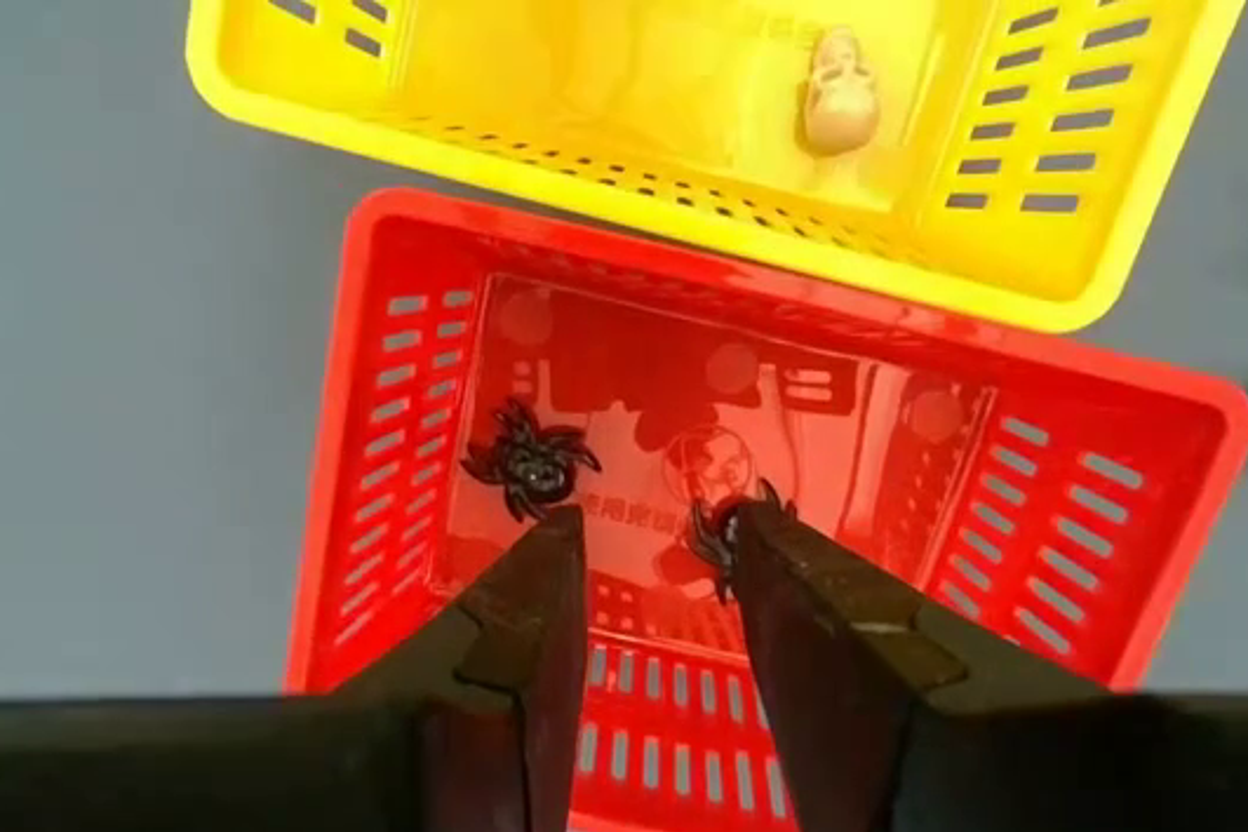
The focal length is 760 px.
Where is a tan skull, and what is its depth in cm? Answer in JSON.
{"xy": [840, 92], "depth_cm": 15.4}
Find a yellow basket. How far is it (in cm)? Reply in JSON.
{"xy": [1011, 165], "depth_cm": 14.6}
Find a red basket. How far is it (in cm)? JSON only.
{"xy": [400, 353], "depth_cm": 14.8}
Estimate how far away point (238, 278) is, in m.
0.19
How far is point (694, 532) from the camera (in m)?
0.19
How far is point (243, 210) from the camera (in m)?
0.19
